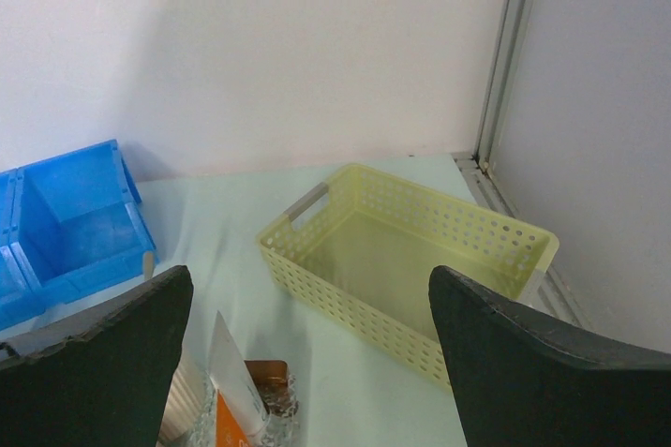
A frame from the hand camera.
The off-center distance of the yellow perforated basket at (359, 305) from the gripper centerline is 51 mm to the right.
The lateral move that lines the hand up with the orange-and-white toothpaste tube is 53 mm to the left.
The yellow perforated basket has a depth from the camera of 410 mm.
